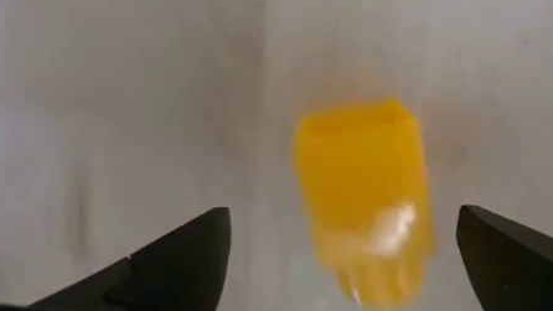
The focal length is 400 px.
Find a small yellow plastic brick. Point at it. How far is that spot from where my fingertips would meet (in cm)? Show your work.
Where the fingertips would meet: pixel (342, 221), depth ~ 10.9 cm
Small yellow plastic brick: pixel (365, 197), depth ~ 9.7 cm
Forward = object depth - fingertip depth = 9.7 - 10.9 = -1.2 cm
Right of the fingertips ~ 0.4 cm
Down from the fingertips ~ -0.8 cm
Total distance = sqrt(forward**2 + right**2 + down**2) = sqrt((-1.2)**2 + 0.4**2 + (-0.8)**2) = 1.5 cm
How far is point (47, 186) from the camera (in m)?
0.141
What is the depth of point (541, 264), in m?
0.072
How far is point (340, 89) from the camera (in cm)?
12.3
